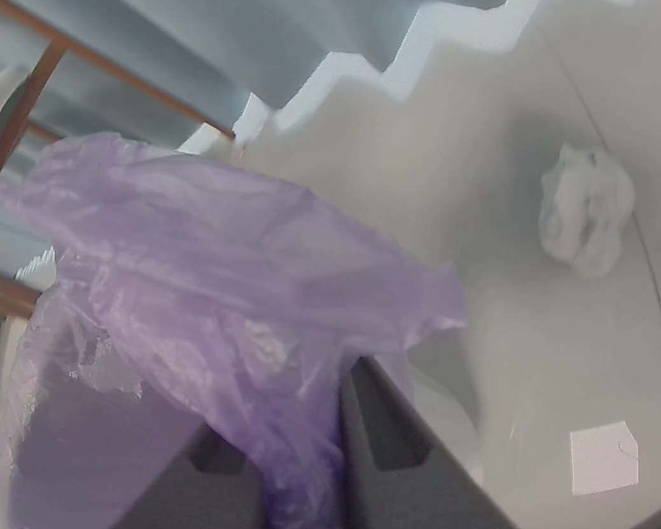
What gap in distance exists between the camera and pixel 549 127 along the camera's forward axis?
0.941ft

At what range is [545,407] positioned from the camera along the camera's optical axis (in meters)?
0.256

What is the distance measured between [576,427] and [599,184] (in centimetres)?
19.9

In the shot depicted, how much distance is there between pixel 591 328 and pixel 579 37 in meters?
0.310

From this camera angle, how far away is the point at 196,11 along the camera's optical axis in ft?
1.113

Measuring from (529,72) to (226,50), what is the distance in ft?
1.373

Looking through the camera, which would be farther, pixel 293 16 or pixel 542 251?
pixel 293 16

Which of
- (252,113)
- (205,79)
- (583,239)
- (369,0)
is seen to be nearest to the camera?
(583,239)

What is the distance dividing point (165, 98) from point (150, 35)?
0.396 ft

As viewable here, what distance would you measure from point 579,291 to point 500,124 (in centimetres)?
19.3

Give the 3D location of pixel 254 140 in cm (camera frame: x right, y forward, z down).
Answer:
(-14.8, 59.7, -23.6)

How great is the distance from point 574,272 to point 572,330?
2.00 inches

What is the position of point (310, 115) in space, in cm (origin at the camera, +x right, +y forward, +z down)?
(-3.4, 51.7, -24.9)

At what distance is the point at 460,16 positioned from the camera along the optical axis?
1.190 ft

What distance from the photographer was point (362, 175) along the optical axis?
0.426 m

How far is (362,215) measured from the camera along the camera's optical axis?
41.8cm

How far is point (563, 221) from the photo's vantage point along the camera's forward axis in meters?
0.216

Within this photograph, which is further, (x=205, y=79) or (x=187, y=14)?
(x=205, y=79)

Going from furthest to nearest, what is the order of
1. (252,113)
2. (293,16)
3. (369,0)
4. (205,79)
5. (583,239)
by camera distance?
(252,113)
(205,79)
(293,16)
(369,0)
(583,239)

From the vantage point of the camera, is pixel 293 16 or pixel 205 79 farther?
pixel 205 79

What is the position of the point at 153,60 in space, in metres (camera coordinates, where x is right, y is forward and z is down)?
(-0.303, 0.436, -0.328)

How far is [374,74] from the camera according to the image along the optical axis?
1.465 ft

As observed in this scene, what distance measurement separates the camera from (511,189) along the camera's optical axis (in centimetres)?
30.7
